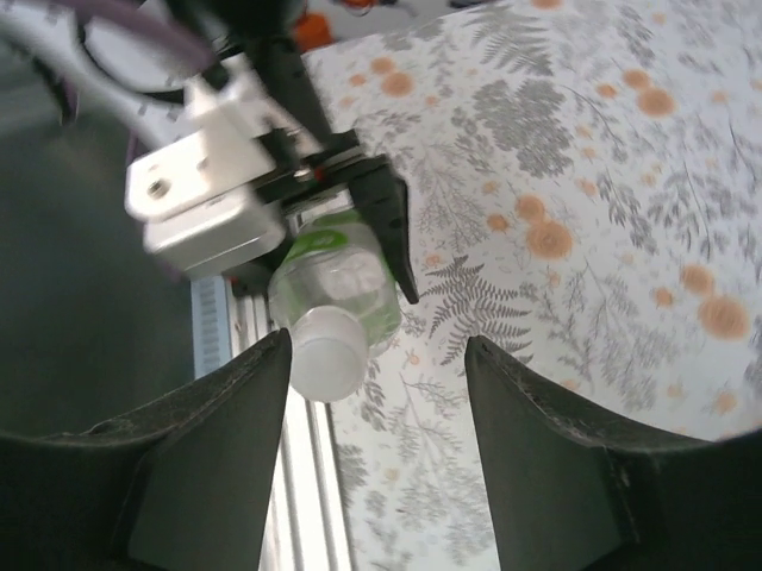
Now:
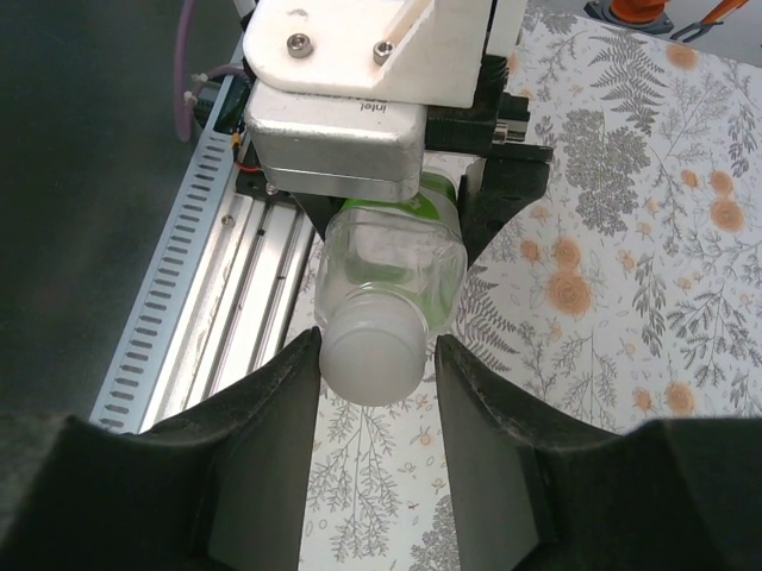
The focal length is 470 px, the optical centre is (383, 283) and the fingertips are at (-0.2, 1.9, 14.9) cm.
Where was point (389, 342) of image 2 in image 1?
[328, 344]
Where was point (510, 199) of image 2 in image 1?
[380, 204]
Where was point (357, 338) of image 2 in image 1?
[307, 349]
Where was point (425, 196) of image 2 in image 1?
[337, 231]
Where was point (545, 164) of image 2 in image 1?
[385, 166]
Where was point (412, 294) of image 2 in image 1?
[344, 305]
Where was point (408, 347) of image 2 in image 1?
[344, 343]
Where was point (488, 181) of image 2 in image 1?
[357, 198]
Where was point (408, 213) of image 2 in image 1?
[323, 249]
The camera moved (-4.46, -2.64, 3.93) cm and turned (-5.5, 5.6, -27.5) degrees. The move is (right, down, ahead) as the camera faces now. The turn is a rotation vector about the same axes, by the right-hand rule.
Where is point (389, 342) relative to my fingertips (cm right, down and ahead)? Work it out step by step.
Match in image 1: (328, 344)
Lens distortion: small
Without the rotation = (328, 344) rotated by (5.5, -5.6, 27.5) degrees = (271, 257)
Parallax in x = 271 - 389 = -118 px
Pixels from centre = 271 - 383 = -112 px
Depth = (focal length * move right - pixels from centre * move ahead) / parallax = (470 * (-4.46) - (-112) * 3.93) / (-118) = (-2096.2 - (-440.16)) / (-118) = -1656.04 / (-118) = 14.0 cm
Right of the camera = (x - centre x) * depth / focal length = (389 - 383) * 14.0 / 470 = 0.2 cm
Down from the camera = (y - centre y) * depth / focal length = (342 - 283) * 14.0 / 470 = 1.8 cm
From the fingertips = (right, down, depth) - fingertips = (0.2, 1.8, 14.0) - (-0.2, 1.9, 14.9) = (0.4, -0.1, -0.9) cm
Would closing now pinch that exact spot? yes
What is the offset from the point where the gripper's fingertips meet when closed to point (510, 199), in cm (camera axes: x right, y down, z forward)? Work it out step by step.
Match in image 1: (380, 204)
Lens distortion: small
Without the rotation = (380, 204) rotated by (5.5, -5.6, 27.5) degrees = (384, 155)
Parallax in x = 384 - 510 = -126 px
Pixels from centre = 384 - 383 = 1 px
Depth = (focal length * move right - pixels from centre * move ahead) / parallax = (470 * (-4.46) - 1 * 3.93) / (-126) = (-2096.2 - 3.93) / (-126) = -2100.13 / (-126) = 16.7 cm
Right of the camera = (x - centre x) * depth / focal length = (510 - 383) * 16.7 / 470 = 4.5 cm
Down from the camera = (y - centre y) * depth / focal length = (199 - 283) * 16.7 / 470 = -3.0 cm
From the fingertips = (right, down, depth) - fingertips = (4.5, -3.0, 16.7) - (-0.2, 1.9, 14.9) = (4.7, -4.9, 1.8) cm
Would closing now pinch that exact spot? no
